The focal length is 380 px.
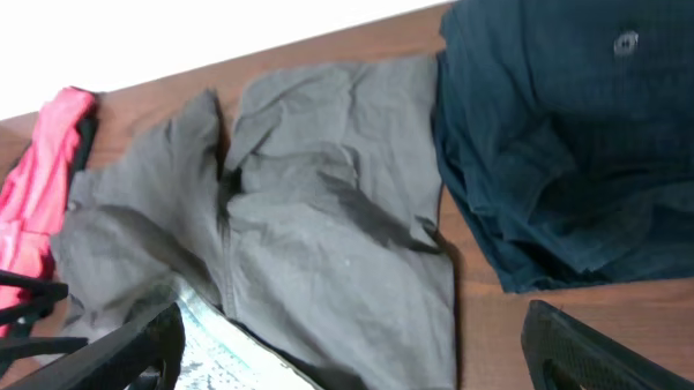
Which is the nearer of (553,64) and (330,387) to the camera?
(553,64)

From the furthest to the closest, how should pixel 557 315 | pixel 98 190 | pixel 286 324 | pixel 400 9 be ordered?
pixel 98 190, pixel 400 9, pixel 286 324, pixel 557 315

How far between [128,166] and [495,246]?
21.65 inches

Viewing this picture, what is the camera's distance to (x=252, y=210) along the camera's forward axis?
0.451m

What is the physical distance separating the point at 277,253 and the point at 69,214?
0.398 m

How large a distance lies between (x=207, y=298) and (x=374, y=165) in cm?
24.6

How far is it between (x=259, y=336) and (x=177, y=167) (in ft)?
0.922

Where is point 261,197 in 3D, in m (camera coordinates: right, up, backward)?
(-0.102, -0.003, -0.451)

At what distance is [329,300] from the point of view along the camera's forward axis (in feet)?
1.216

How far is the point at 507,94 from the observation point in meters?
0.287

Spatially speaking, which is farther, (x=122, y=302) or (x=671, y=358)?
(x=122, y=302)

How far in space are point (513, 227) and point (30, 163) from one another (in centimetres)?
79.8

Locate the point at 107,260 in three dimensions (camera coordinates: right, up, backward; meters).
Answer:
(-0.328, -0.090, -0.514)

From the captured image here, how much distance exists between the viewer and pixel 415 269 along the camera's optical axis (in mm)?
321

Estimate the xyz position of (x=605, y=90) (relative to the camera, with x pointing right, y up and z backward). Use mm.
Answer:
(195, 79, -279)

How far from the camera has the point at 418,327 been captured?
0.316 m

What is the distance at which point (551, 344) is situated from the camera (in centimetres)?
8.0

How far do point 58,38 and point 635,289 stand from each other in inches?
31.08

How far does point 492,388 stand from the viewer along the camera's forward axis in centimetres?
29.2

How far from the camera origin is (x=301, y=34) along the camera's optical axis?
1.698 feet

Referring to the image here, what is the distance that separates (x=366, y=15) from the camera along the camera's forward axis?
477mm

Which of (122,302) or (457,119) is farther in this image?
(122,302)

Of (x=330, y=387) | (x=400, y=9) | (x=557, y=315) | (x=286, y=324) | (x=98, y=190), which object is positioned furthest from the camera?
(x=98, y=190)
